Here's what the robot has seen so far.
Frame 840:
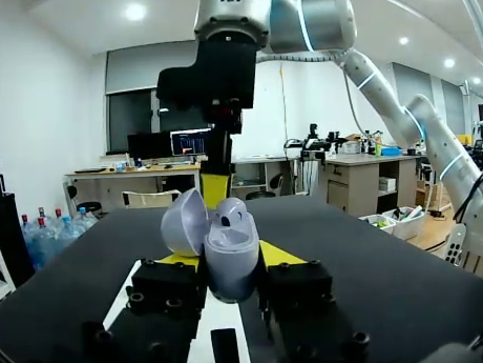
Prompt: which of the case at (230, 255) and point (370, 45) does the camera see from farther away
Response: point (370, 45)

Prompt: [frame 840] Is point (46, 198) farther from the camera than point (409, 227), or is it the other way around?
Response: point (46, 198)

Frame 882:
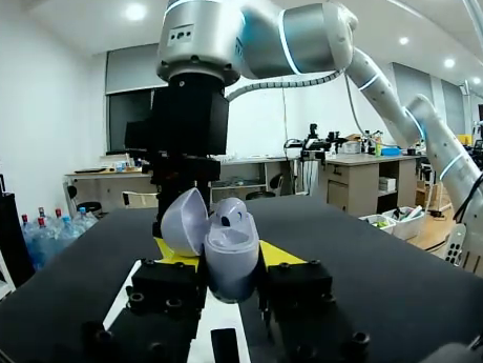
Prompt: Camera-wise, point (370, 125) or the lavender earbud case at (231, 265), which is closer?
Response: lavender earbud case at (231, 265)

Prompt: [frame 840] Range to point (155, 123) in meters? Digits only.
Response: 2.78

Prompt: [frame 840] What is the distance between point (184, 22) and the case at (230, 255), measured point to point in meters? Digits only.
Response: 2.80

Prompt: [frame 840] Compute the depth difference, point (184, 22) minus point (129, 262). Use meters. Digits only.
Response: 1.71

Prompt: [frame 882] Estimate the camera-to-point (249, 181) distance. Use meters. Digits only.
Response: 2.74

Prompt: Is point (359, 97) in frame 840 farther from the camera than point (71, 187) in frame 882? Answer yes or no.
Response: yes

